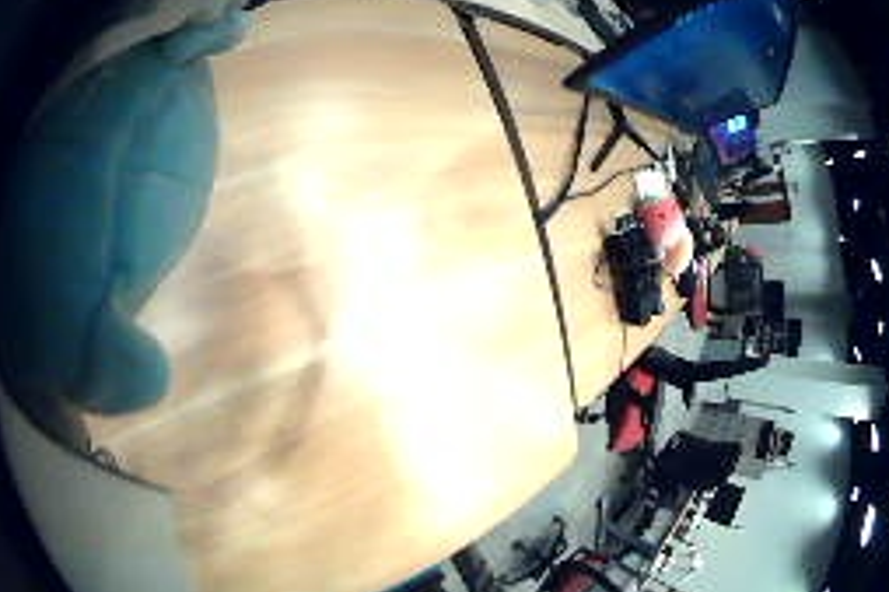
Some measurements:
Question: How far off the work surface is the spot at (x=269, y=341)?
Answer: ~0 mm

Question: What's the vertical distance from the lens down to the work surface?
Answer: ~234 mm

